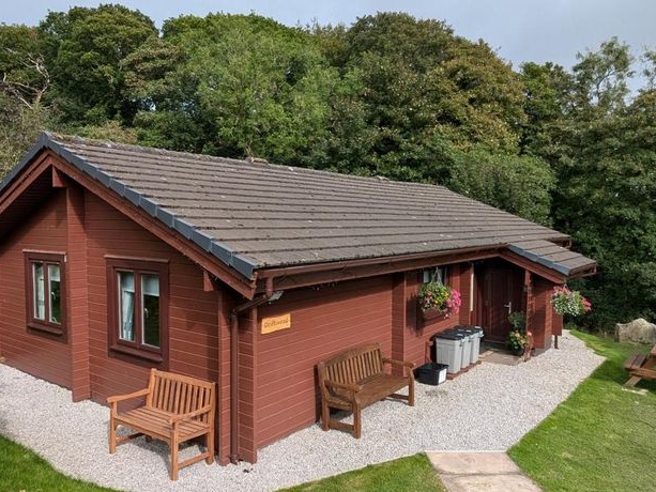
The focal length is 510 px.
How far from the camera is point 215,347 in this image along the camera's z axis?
20.9 ft

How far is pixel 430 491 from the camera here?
546 centimetres

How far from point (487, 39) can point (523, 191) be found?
14112 millimetres

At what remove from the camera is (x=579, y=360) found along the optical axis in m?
11.5

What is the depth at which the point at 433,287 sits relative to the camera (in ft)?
30.5

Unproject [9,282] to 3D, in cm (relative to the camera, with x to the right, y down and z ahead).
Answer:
(-590, 68, 975)

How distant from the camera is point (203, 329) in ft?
21.3

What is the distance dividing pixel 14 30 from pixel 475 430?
47.1 metres

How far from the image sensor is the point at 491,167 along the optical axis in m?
20.6

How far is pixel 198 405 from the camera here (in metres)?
6.20

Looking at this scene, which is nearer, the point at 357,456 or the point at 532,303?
the point at 357,456

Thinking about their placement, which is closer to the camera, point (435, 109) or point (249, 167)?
point (249, 167)

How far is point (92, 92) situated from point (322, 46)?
15.4 meters

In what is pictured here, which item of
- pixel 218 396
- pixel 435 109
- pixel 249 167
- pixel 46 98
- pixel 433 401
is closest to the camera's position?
pixel 218 396

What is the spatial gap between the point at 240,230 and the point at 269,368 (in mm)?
1762

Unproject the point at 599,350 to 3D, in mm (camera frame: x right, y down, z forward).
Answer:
(7034, 2698, 12978)

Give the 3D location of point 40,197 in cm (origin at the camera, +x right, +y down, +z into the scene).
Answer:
(-477, -81, 872)

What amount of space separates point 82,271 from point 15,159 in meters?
9.61

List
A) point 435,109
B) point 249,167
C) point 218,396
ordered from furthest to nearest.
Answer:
point 435,109, point 249,167, point 218,396

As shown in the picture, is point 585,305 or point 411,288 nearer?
point 411,288

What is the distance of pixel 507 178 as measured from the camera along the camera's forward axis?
66.3 ft

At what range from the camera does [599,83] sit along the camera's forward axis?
26.2 metres

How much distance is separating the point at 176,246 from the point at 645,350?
13.5 metres
